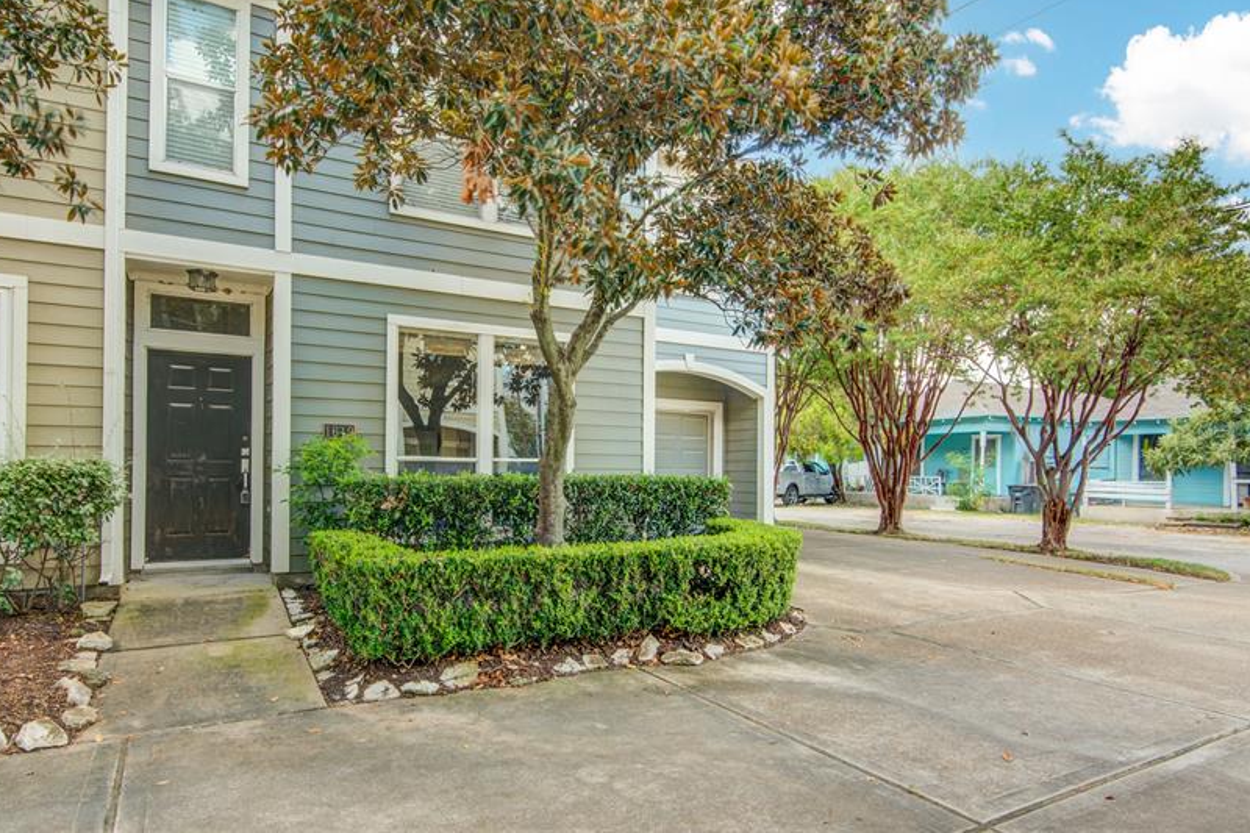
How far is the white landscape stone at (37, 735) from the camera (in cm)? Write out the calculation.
Opposite edges: (13, 742), (67, 733)
Physical size: about 26.0 cm
Apparent size = sqrt((67 - 13)^2 + (742 - 733)^2) = 55 px
Focal length: about 790 px
Depth = focal length * physical size / apparent size = 790 * 26.0 / 55 = 373.5 cm
